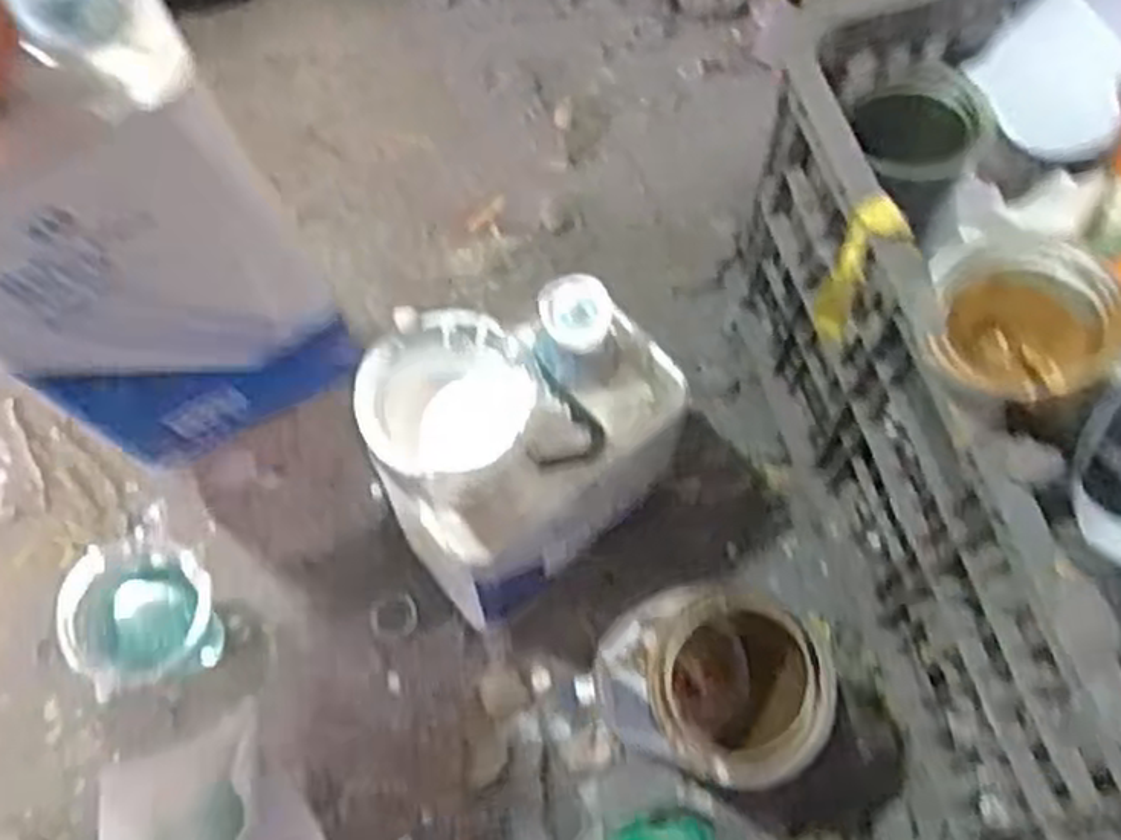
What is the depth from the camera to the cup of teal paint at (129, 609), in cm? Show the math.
Edges: (54, 624), (224, 625)
True span across the view ≈ 11.2 cm
Span in the image = sqrt((224 - 54)^2 + (625 - 624)^2) = 170 px
Focal length ≈ 1070 px
Distance = focal length * true span / span in the image = 1070 * 11.2 / 170 = 70.5 cm
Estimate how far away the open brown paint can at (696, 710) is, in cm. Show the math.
Edges: (606, 631), (832, 732)
True span across the view ≈ 15.0 cm
Span in the image = sqrt((832 - 606)^2 + (732 - 631)^2) = 248 px
Distance = focal length * true span / span in the image = 1070 * 15.0 / 248 = 64.7 cm
